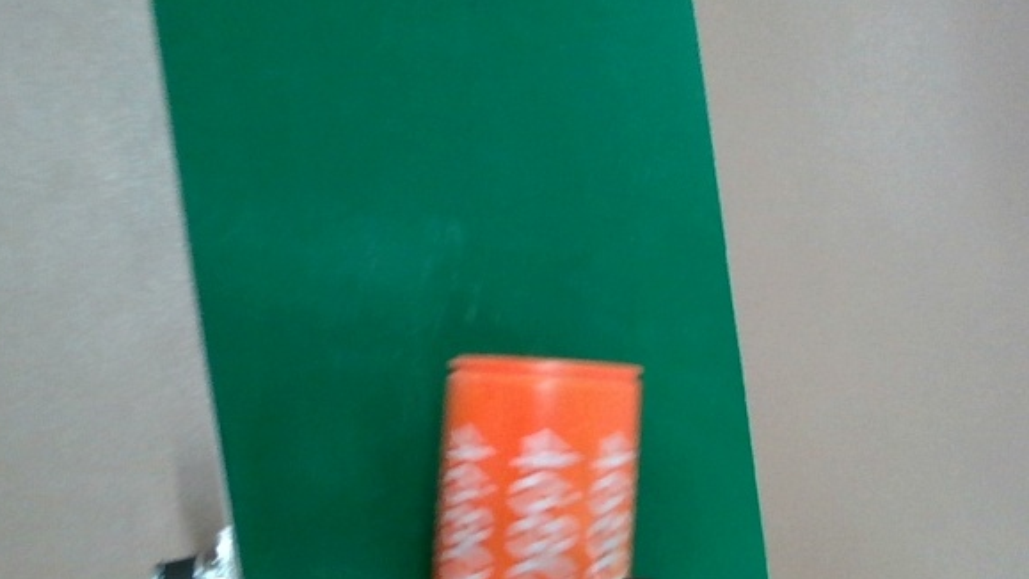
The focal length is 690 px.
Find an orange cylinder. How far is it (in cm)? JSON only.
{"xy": [541, 432], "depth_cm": 14.6}
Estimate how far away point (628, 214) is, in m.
0.194
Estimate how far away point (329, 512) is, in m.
0.177
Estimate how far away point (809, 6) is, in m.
0.301
